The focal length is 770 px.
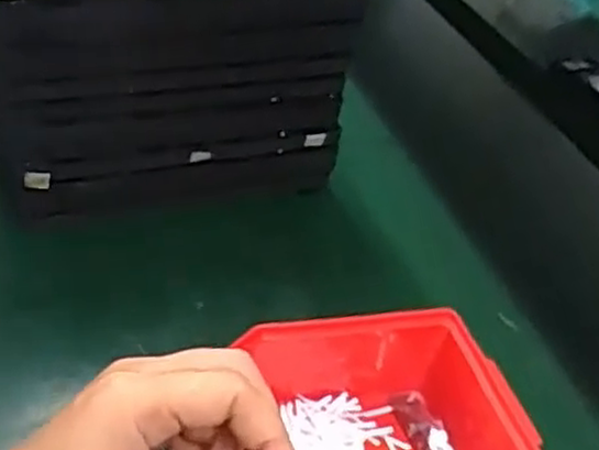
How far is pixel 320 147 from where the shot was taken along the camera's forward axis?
580mm

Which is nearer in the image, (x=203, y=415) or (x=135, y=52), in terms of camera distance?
(x=203, y=415)

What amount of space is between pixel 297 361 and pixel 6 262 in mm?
203

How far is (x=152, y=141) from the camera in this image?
512 mm

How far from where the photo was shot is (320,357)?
18.34 inches

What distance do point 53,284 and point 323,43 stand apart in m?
0.243

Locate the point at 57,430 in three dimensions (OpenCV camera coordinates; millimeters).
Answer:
(-97, 82, 306)

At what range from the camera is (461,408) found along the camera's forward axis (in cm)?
49.0

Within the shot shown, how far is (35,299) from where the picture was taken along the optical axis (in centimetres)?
49.2

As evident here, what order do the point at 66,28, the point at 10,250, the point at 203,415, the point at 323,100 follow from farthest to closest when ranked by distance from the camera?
the point at 323,100
the point at 10,250
the point at 66,28
the point at 203,415

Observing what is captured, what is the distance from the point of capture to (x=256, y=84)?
518 mm

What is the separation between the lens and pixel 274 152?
564 millimetres

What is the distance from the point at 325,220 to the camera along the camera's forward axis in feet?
1.930

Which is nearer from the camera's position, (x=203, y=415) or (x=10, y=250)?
(x=203, y=415)

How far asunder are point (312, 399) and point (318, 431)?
24 mm

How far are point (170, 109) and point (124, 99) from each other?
0.112 feet

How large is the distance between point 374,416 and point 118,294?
17.6cm

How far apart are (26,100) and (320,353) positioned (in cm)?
23.5

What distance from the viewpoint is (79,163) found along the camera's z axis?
49.9 centimetres

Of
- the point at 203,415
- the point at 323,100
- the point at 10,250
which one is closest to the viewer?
the point at 203,415

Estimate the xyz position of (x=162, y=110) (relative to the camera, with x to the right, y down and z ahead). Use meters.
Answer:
(-0.091, -0.076, 0.498)

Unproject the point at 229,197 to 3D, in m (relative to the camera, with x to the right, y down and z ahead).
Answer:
(-0.053, -0.021, 0.566)

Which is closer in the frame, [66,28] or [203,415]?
[203,415]
